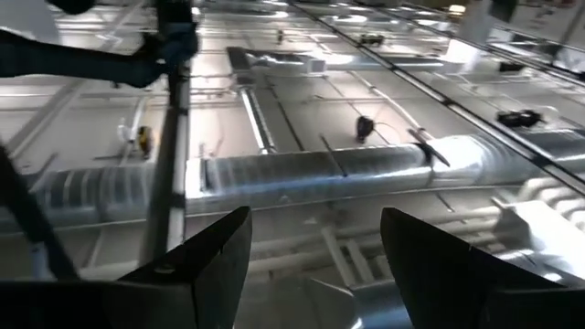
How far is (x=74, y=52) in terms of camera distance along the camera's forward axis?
0.423 m

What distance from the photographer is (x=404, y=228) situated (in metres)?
0.091

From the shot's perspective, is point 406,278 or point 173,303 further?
point 406,278

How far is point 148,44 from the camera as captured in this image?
1.561ft

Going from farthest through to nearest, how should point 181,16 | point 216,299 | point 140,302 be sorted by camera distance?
point 181,16
point 216,299
point 140,302

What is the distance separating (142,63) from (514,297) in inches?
21.14

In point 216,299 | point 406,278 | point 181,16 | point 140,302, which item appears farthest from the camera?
point 181,16

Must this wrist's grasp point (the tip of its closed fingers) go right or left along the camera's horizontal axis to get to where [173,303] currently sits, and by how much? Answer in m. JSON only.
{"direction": "left", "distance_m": 0.030}

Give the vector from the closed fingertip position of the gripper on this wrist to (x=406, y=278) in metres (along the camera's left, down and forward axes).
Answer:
(-0.024, 0.014, -0.020)

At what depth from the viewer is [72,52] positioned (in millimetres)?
421

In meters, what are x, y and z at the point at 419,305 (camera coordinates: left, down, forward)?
(-0.035, 0.039, 0.083)

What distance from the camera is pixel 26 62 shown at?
393 millimetres

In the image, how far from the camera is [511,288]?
53mm

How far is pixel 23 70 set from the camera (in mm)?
393

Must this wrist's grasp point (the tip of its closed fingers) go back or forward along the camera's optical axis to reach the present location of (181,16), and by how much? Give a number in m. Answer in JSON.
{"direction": "forward", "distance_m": 0.344}

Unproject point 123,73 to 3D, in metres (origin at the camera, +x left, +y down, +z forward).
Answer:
(0.270, -0.149, 0.464)

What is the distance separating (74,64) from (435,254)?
52.9 centimetres

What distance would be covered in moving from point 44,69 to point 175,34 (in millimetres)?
185

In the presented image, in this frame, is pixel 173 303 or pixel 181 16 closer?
pixel 173 303

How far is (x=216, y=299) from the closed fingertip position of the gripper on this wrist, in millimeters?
52

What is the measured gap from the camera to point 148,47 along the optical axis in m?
0.473

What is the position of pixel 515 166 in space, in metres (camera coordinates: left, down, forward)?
(-2.065, -0.010, 2.737)

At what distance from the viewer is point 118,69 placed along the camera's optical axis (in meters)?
0.457

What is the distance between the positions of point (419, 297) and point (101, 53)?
0.527 m

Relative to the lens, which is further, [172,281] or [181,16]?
[181,16]
